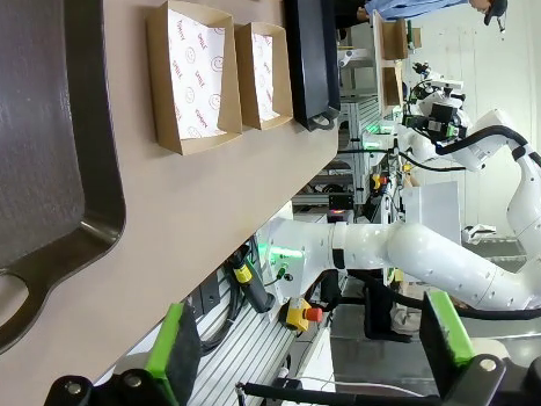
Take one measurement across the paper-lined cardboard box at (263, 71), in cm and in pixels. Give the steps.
Actual span ≈ 15.9 cm
Edge pixels: (259, 22), (268, 128)
Span in the image = √((268 − 259)² + (128 − 22)²) = 106 px
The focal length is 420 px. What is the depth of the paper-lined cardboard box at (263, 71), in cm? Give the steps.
Distance = focal length × actual span / span in the image = 420 × 15.9 / 106 = 63.0 cm
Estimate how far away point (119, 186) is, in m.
0.29
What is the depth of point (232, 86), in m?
0.49
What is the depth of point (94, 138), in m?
0.28
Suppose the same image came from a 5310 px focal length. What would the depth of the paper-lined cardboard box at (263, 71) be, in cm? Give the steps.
Distance = focal length × actual span / span in the image = 5310 × 15.9 / 106 = 796.5 cm
